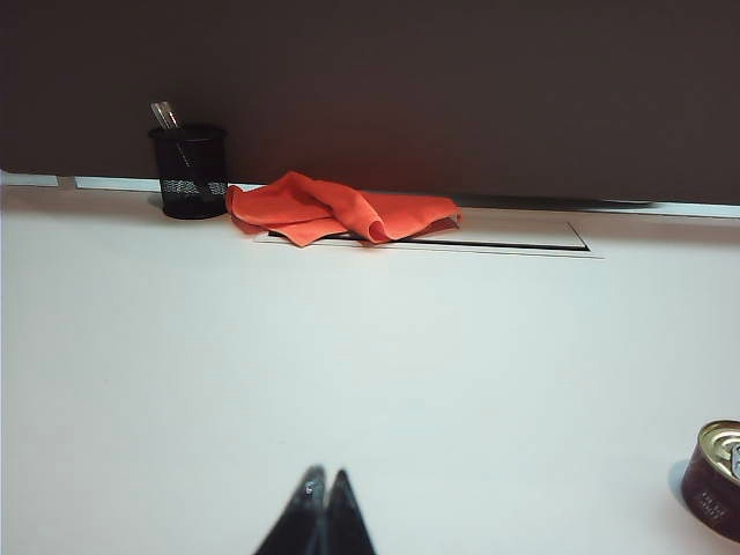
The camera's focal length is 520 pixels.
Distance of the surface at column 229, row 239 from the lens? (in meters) 0.607 m
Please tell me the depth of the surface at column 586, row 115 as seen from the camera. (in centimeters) 65.1 cm
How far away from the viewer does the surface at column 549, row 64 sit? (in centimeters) 62.4 cm
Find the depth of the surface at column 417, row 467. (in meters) 0.313 m
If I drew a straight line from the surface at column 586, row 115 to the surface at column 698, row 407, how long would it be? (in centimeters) 40.7 cm
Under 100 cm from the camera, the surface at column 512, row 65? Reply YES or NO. YES
